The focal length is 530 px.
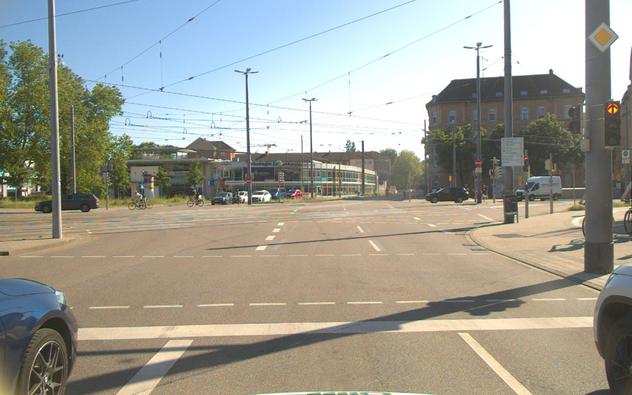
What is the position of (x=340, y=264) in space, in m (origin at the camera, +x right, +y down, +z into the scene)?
(0.41, 1.45, 11.60)

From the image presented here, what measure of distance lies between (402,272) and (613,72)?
552 centimetres

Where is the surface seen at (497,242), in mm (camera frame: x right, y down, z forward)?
(5419, 1425, 16372)

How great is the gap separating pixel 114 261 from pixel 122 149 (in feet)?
238

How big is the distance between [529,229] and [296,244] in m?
9.50

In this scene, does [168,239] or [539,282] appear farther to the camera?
[168,239]

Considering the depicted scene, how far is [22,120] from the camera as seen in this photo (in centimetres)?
7181

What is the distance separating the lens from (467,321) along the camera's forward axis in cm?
655

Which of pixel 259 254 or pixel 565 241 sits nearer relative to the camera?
pixel 259 254

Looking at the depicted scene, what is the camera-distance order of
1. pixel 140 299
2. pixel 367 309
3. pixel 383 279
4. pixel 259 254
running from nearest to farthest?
pixel 367 309
pixel 140 299
pixel 383 279
pixel 259 254

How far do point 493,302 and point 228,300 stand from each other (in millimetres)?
3763

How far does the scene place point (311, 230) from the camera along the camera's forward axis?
20823 mm

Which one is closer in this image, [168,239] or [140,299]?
[140,299]

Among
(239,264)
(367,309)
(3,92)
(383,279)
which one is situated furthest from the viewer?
(3,92)

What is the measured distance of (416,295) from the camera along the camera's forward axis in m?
8.14

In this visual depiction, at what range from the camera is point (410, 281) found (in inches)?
367

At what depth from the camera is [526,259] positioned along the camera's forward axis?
1248 cm

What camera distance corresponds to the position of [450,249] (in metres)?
14.8

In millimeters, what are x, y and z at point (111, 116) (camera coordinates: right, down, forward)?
(-31242, -11130, 79268)

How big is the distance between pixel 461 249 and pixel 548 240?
3209mm

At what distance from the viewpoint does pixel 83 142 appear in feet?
246

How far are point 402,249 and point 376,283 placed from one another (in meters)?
5.72

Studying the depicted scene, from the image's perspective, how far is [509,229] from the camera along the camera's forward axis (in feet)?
67.5
